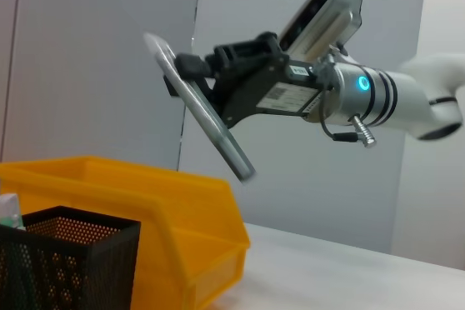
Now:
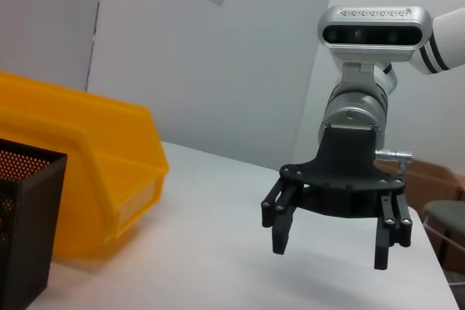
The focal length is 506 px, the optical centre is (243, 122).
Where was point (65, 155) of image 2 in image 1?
[138, 222]
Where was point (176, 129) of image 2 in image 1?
[264, 211]
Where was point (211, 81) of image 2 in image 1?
[296, 160]
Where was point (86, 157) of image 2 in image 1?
[161, 227]
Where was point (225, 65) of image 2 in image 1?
[310, 143]
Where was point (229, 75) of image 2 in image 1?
[315, 153]
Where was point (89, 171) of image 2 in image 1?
[164, 241]
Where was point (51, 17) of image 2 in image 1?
[141, 106]
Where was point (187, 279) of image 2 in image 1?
out of view
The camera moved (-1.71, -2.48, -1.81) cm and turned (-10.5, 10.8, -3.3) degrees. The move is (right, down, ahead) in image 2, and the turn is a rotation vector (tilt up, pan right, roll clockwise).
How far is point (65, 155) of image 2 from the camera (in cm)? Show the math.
In image 1: (138, 222)
Lens distortion: small
Without the rotation = (138, 222) rotated by (10.5, -10.8, 3.3) degrees = (33, 122)
Parallax in y = 122 - 155 = -33 px
Pixels from centre = 122 - 122 = 0 px
Depth = (focal length * move down - pixels from centre * move ahead) / parallax = (506 * (-2.48) - 0 * (-1.81)) / (-33) = (-1254.88 - 0) / (-33) = -1254.88 / (-33) = 38.0 cm
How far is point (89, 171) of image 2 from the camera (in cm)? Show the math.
In image 1: (164, 241)
Lens distortion: small
Without the rotation = (164, 241) rotated by (10.5, -10.8, 3.3) degrees = (61, 142)
Parallax in y = 142 - 171 = -29 px
Pixels from centre = 142 - 122 = 20 px
Depth = (focal length * move down - pixels from centre * move ahead) / parallax = (506 * (-2.48) - 20 * (-1.81)) / (-29) = (-1254.88 - (-36.2)) / (-29) = -1218.68 / (-29) = 42.0 cm
